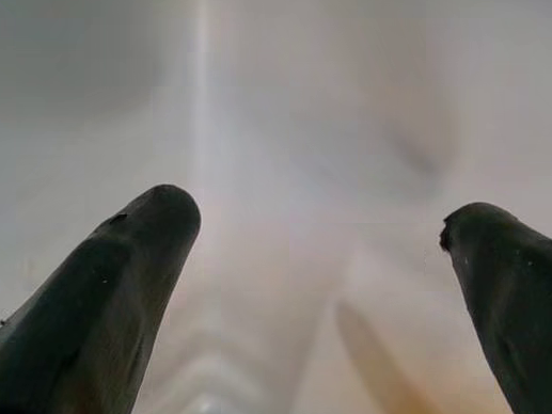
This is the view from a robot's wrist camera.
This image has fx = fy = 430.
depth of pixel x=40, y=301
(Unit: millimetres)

64 millimetres

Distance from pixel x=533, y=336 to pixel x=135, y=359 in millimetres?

65 millimetres

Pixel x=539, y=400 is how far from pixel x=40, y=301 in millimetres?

79 millimetres

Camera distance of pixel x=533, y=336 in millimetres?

68 millimetres

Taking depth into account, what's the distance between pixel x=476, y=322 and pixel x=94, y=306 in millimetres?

73 millimetres

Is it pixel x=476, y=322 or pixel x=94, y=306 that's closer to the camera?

Pixel x=94, y=306

